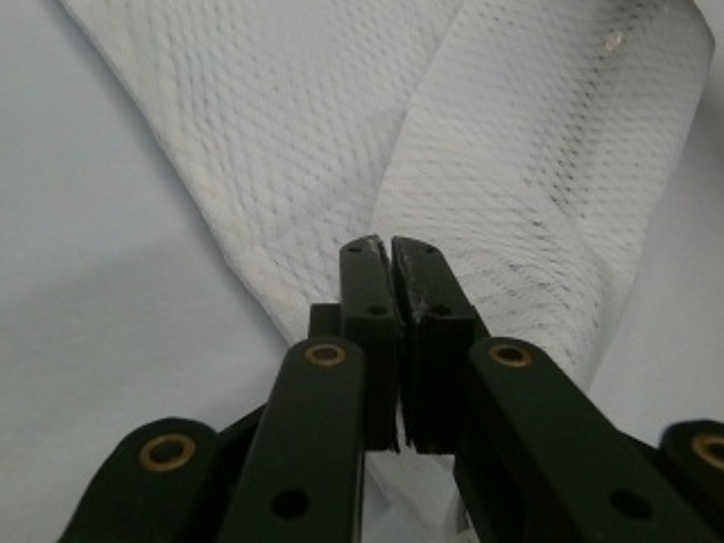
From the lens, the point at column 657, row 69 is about 221 millimeters away.
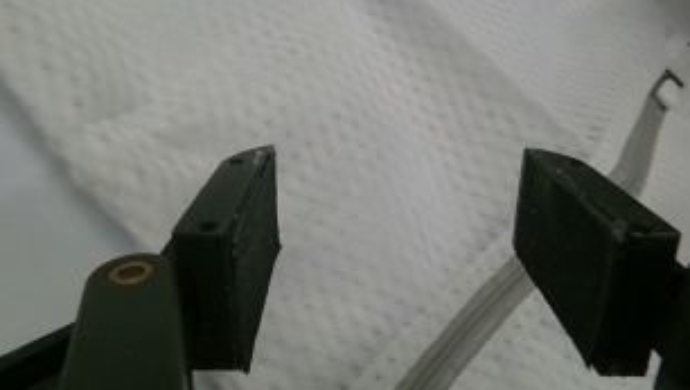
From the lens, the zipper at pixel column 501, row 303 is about 169 millimeters away.
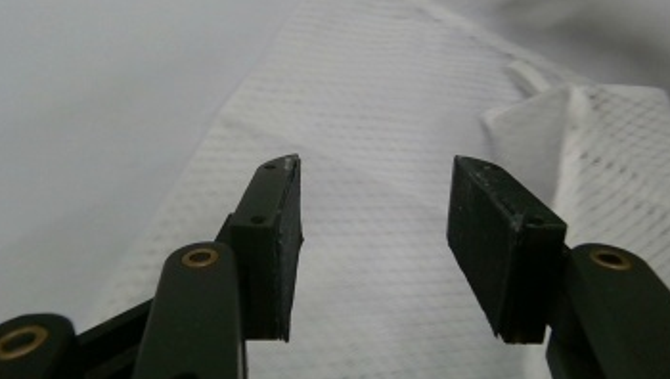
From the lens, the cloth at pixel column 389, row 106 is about 235 millimeters away.
